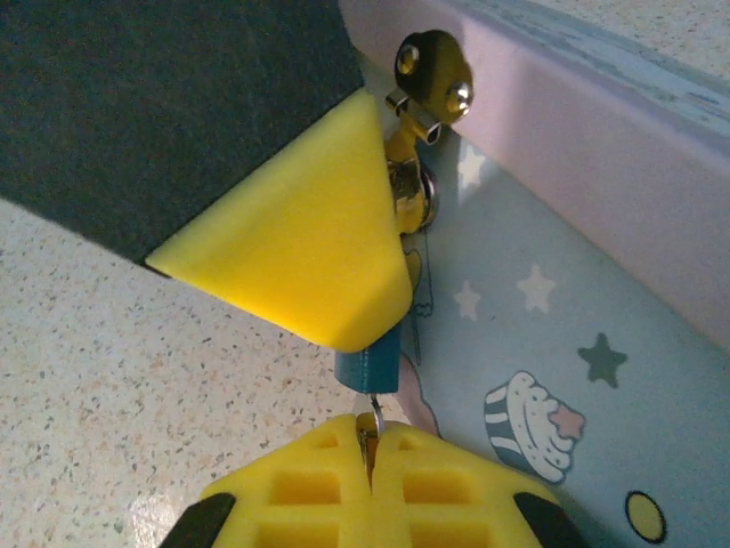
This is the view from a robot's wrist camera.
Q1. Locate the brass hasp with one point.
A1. (434, 74)

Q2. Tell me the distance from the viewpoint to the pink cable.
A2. This image doesn't seem to have a pink cable in it.

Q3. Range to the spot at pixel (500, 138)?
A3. Close to 6.7 cm.

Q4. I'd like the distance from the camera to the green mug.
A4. There isn't a green mug in this view.

